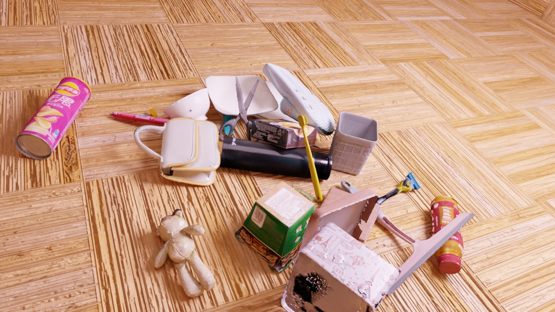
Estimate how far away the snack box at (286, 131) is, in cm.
91.0
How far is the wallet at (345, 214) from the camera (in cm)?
81.2
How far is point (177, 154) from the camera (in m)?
0.812
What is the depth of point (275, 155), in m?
0.858
